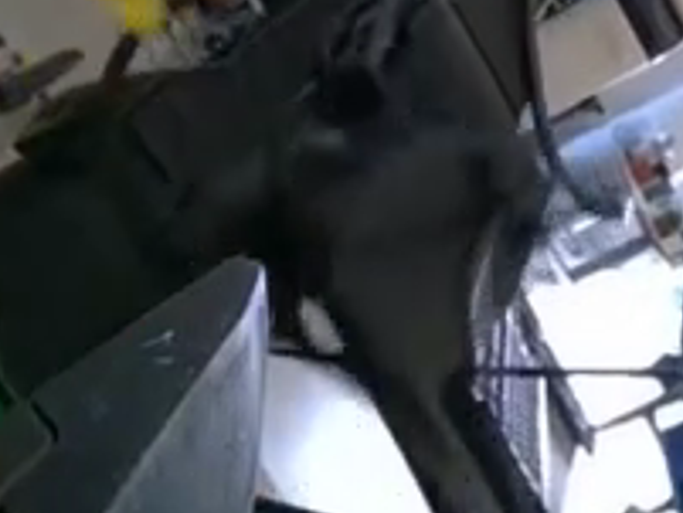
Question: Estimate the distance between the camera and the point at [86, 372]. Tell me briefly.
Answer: Roughly 0.08 m.

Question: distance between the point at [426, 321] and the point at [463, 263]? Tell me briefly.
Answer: Straight line: 0.02 m.

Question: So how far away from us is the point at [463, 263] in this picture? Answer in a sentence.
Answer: Its depth is about 0.32 m.

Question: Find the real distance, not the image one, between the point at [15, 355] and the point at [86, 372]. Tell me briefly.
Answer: Roughly 0.26 m.

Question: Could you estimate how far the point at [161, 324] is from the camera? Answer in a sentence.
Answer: It's roughly 0.09 m from the lens.

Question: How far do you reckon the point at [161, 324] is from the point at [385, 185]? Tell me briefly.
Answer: 0.22 m or so.

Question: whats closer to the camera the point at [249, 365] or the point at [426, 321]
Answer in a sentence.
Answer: The point at [249, 365] is nearer the lens.

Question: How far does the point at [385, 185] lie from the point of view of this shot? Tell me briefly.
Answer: 0.31 m from the camera.

